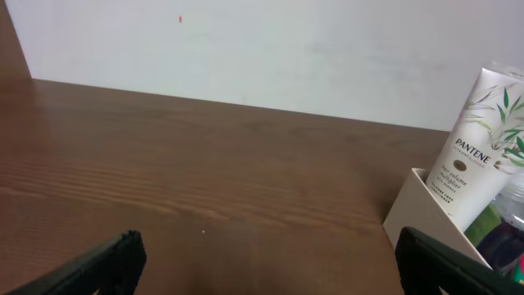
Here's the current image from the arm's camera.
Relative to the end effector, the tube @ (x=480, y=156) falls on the right.
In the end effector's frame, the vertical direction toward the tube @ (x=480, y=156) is down.
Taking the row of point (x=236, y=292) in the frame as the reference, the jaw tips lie above it.
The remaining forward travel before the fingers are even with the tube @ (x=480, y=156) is 4.9 in.
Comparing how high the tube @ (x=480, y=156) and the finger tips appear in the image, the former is higher.
